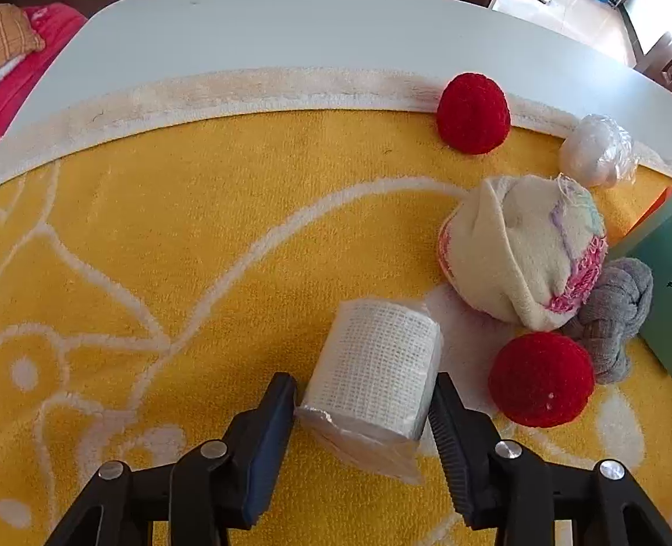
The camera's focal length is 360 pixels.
Depth estimate for the cream sock ball, please. (Unit: cm) Leave out the unit.
Answer:
11.1
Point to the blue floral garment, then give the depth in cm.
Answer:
blue floral garment not found
Locate the grey knot and estimate the distance from the camera (cm).
Answer:
[612, 316], 10.9 cm
Find a plastic wad. Give the pixel, then the depth in cm.
Answer:
[595, 150], 14.8 cm
